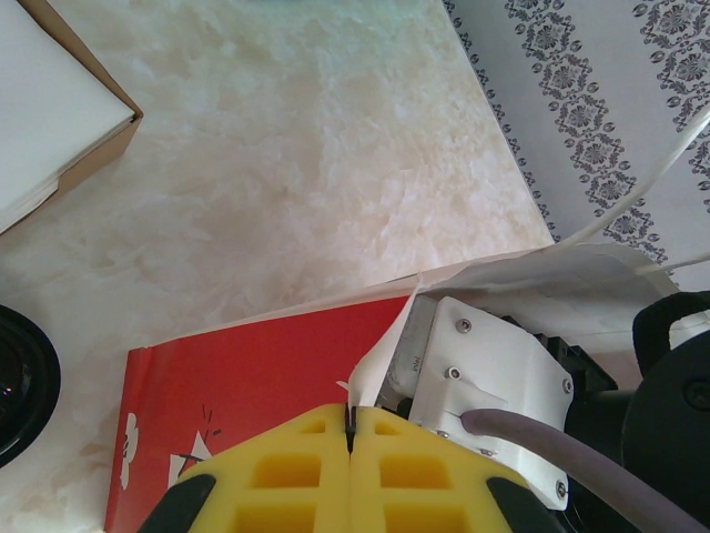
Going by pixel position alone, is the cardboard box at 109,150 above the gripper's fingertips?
Yes.
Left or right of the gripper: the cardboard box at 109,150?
Left.
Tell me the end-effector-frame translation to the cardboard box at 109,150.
Left by 152 mm, then up by 20 mm, then forward by 207 mm.
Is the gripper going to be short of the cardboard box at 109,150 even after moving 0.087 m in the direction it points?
Yes.
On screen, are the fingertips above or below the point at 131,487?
Above.
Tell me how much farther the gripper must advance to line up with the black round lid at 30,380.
110 mm.
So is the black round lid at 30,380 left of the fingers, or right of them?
Left.
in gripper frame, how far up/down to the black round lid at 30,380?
Down by 81 mm.
